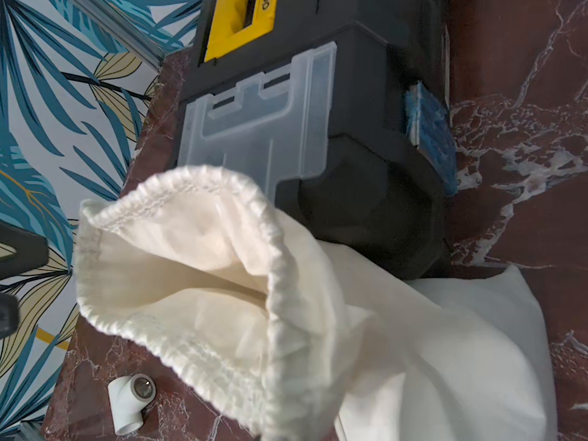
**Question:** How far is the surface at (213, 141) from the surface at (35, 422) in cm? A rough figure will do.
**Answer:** Looks like 70 centimeters.

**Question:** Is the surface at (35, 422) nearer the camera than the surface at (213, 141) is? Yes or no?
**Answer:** No.

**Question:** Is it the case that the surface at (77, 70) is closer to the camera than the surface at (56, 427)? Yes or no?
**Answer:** No.

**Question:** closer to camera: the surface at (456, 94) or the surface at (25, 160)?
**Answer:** The surface at (456, 94).

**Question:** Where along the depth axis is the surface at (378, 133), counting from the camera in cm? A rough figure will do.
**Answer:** 20 centimeters.

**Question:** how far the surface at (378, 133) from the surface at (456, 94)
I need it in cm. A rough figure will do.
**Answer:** It's about 22 centimeters.

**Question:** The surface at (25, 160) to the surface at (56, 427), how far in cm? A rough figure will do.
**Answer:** Around 43 centimeters.

